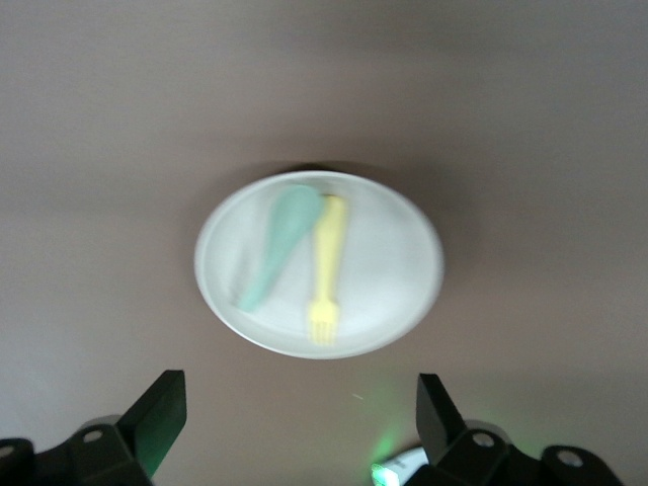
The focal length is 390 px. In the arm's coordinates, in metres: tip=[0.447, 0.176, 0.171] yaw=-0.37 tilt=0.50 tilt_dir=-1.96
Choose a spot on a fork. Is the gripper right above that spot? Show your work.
Fork: pixel (329, 228)
Where the gripper would land: (314, 207)
Gap right in the image ~ 0.012 m
Gap up in the image ~ -0.022 m
Image right, in the arm's axes = (cos(yaw), sin(yaw)) = (cos(-0.37), sin(-0.37)) = (0.932, -0.362)
Image up, in the arm's axes = (-sin(yaw), cos(yaw)) = (0.362, 0.932)
Move = gap right * image right + gap up * image up = 0.012 * (0.932, -0.362) + (-0.022) * (0.362, 0.932) = (0.003, -0.025) m
New position = tip + move = (0.447, 0.176) + (0.003, -0.025) = (0.450, 0.151) m
Length of the move = sqrt(0.003**2 + (-0.025)**2) = 0.025 m
Lined up (within 0.02 m)? 0.025 >= 0.02, so no
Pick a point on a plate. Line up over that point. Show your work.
Plate: pixel (390, 277)
Where the gripper would land: (314, 207)
Gap right in the image ~ 0.066 m
Gap up in the image ~ -0.079 m
Image right, in the arm's axes = (cos(yaw), sin(yaw)) = (cos(-0.37), sin(-0.37)) = (0.932, -0.362)
Image up, in the arm's axes = (-sin(yaw), cos(yaw)) = (0.362, 0.932)
Move = gap right * image right + gap up * image up = 0.066 * (0.932, -0.362) + (-0.079) * (0.362, 0.932) = (0.033, -0.098) m
New position = tip + move = (0.447, 0.176) + (0.033, -0.098) = (0.480, 0.078) m
Length of the move = sqrt(0.033**2 + (-0.098)**2) = 0.103 m
Lined up already (within 0.02 m)? 0.103 >= 0.02, so no
